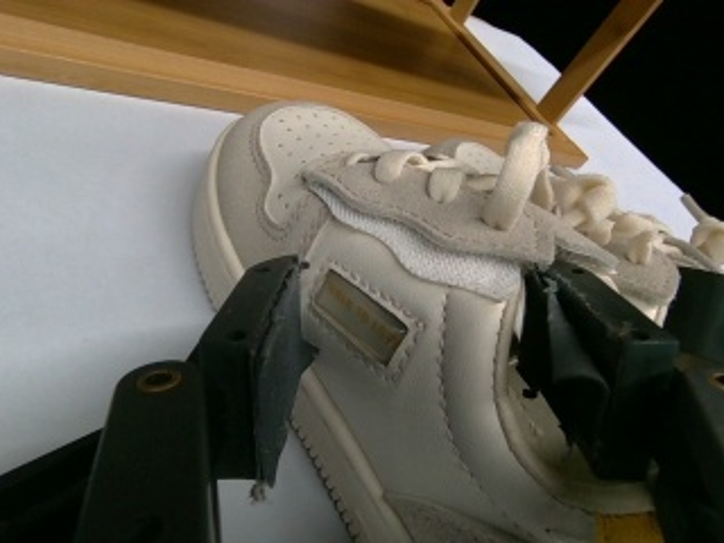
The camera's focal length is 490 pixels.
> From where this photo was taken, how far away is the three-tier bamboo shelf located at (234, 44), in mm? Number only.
227
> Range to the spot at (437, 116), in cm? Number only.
26.8
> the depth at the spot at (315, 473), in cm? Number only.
10.3
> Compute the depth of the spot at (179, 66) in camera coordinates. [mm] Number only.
187
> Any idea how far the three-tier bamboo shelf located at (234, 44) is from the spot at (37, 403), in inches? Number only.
7.2
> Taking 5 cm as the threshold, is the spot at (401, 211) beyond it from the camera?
yes
